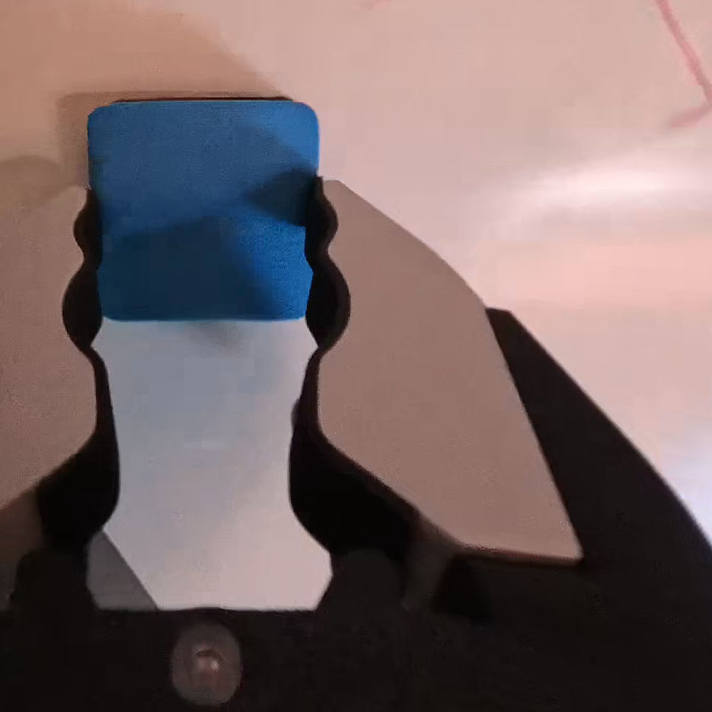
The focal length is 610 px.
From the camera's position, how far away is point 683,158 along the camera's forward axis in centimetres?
16.2

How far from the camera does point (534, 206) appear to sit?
0.160m

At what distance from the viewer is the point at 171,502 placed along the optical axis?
0.583 feet

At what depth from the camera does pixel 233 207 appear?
12.9cm

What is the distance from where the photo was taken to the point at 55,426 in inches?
2.76

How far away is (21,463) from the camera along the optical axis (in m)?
0.066

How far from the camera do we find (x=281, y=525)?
0.608 feet

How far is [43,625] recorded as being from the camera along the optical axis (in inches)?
2.05
